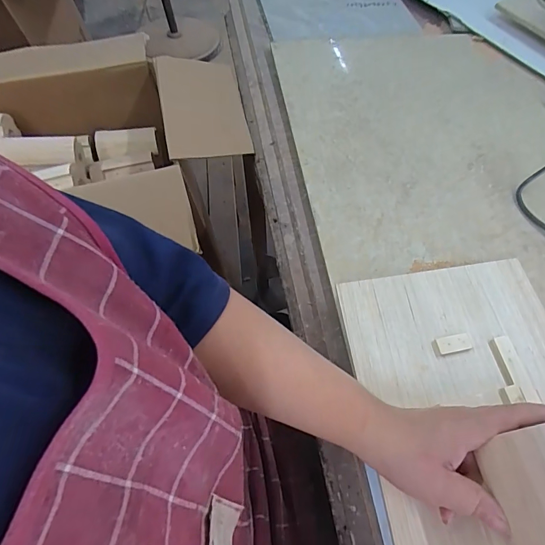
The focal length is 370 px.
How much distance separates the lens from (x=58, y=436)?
0.154 meters

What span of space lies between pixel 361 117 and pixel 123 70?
421 mm

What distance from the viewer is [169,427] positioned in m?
0.197

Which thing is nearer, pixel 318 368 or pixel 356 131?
pixel 318 368

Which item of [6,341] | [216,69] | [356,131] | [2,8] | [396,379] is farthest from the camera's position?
[2,8]

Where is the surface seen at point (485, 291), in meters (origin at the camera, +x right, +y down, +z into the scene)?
(0.227, 0.020, 0.369)

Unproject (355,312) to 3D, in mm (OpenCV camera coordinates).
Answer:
(87, 39, 371)

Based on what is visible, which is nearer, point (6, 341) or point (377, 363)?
point (6, 341)

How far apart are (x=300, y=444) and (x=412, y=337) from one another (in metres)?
0.196

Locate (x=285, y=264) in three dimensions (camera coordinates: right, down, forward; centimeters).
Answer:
(2.1, -1.2, 47.2)

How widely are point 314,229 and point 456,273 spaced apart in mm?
175

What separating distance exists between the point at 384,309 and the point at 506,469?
0.165m

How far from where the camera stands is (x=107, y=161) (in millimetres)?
693

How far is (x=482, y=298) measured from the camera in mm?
366

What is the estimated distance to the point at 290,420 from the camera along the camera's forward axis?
0.300 meters

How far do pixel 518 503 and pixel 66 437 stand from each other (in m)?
0.263

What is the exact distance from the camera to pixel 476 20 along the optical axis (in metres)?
1.146

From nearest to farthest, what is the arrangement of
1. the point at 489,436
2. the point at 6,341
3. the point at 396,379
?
the point at 6,341
the point at 489,436
the point at 396,379

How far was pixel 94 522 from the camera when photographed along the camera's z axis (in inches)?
6.51

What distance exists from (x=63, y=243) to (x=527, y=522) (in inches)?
12.43

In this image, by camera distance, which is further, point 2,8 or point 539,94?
point 2,8

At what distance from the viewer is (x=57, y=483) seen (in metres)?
0.156

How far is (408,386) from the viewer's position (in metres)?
0.335
